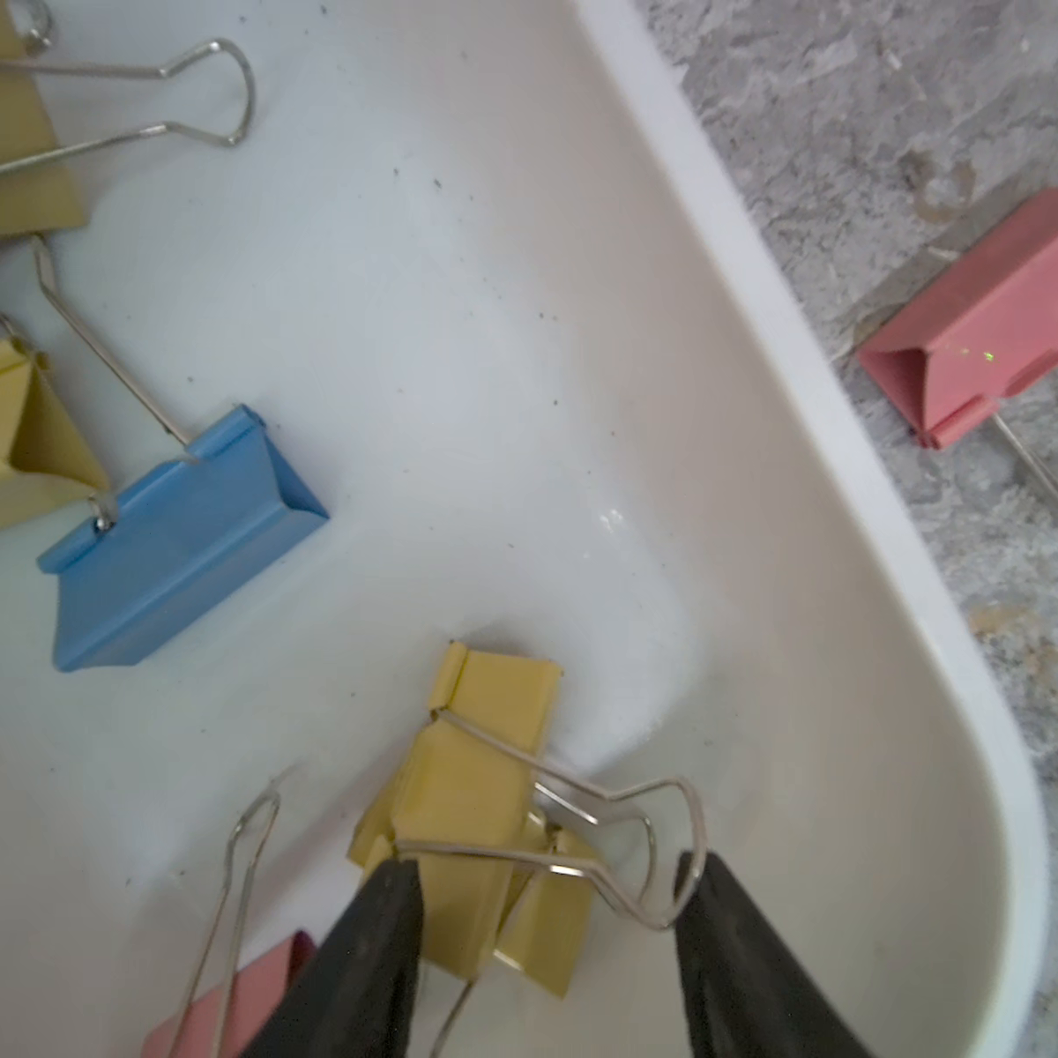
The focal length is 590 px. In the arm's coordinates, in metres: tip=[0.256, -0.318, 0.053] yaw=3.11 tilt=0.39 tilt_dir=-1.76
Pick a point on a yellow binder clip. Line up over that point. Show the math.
Yellow binder clip: at (495, 733)
Spot straight below the gripper: (538, 779)
Gap right in the picture: about -0.010 m
Gap up in the picture: about 0.017 m
Picture right, in the arm's axes = (cos(yaw), sin(yaw)) = (cos(3.11), sin(3.11)) = (-1.000, 0.032)
Picture up, in the arm's axes = (-sin(yaw), cos(yaw)) = (-0.032, -1.000)
Move = gap right * picture right + gap up * picture up = -0.010 * (-1.000, 0.032) + 0.017 * (-0.032, -1.000) = (0.009, -0.017) m
Goal = tip + move = (0.256, -0.318) + (0.009, -0.017) = (0.265, -0.335) m
Distance to move = sqrt(0.009^2 + (-0.017)^2) = 0.019 m
Already lined up (within 0.02 m)? 0.019 < 0.02, so yes
